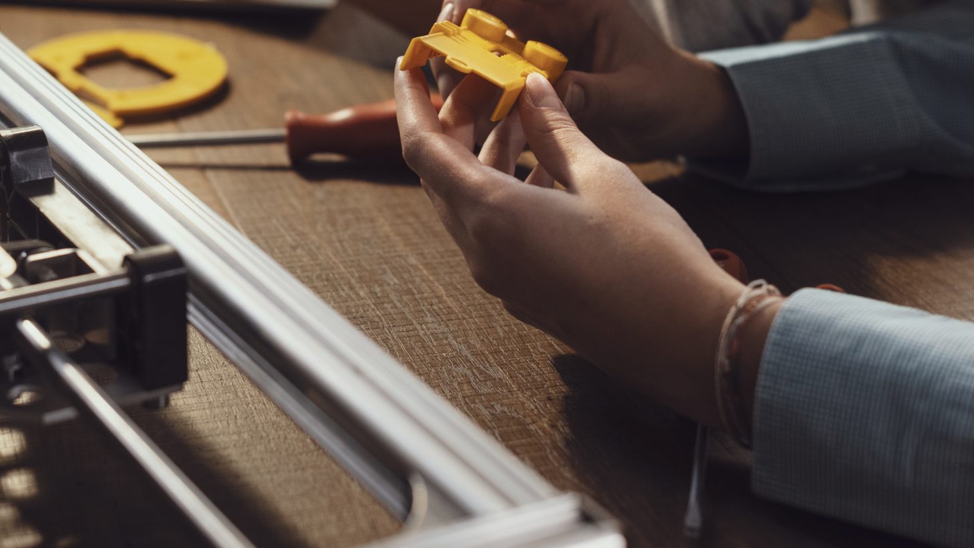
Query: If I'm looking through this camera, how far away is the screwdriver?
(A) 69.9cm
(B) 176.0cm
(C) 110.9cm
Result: (C) 110.9cm
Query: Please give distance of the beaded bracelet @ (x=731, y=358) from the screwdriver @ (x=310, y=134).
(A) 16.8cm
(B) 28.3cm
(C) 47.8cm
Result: (B) 28.3cm
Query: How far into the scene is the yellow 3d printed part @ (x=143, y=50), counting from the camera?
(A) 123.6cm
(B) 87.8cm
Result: (A) 123.6cm
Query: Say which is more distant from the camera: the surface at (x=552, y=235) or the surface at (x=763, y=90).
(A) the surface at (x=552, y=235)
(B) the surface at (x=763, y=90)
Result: (B) the surface at (x=763, y=90)
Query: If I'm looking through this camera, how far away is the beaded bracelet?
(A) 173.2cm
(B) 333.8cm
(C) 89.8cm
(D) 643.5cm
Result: (C) 89.8cm
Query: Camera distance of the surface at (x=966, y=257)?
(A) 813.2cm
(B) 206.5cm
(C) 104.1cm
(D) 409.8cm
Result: (C) 104.1cm
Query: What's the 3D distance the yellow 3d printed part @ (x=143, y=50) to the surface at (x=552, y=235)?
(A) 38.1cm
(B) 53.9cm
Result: (A) 38.1cm
